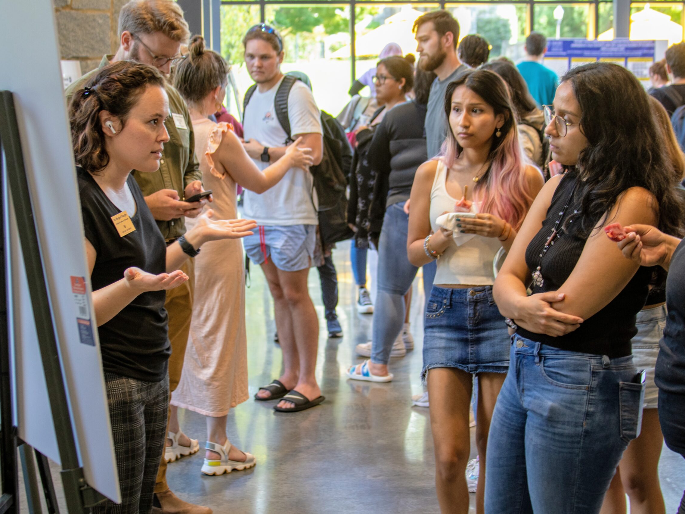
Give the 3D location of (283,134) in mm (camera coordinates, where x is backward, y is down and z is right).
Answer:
(-3806, -664, -318)

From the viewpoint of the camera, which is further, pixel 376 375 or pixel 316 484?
pixel 376 375

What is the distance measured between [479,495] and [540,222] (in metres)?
1.02

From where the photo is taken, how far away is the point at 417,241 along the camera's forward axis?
8.06 ft

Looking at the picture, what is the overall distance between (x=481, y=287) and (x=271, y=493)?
4.45ft

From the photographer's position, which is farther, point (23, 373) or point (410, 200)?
point (410, 200)

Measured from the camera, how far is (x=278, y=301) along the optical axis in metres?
3.89

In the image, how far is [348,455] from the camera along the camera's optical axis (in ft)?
10.8

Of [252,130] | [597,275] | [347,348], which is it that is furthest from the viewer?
[347,348]

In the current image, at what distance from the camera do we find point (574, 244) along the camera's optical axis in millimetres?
1699

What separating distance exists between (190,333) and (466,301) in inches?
55.0

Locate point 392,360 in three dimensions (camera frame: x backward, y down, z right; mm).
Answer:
(-4706, 699, 334)

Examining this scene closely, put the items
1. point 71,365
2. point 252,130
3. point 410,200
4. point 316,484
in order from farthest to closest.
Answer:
point 252,130
point 316,484
point 410,200
point 71,365

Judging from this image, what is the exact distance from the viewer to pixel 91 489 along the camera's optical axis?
129 cm

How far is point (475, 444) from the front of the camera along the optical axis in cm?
350

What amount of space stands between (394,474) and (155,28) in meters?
2.08

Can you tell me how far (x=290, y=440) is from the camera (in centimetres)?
345

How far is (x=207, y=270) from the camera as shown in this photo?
10.0 feet

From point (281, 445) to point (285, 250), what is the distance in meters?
0.99

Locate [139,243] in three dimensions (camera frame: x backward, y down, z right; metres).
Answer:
(-1.79, -0.03, -0.51)

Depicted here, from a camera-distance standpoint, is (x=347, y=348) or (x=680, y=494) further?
(x=347, y=348)

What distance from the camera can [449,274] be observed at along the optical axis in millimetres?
2295

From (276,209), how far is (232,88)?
7.52ft
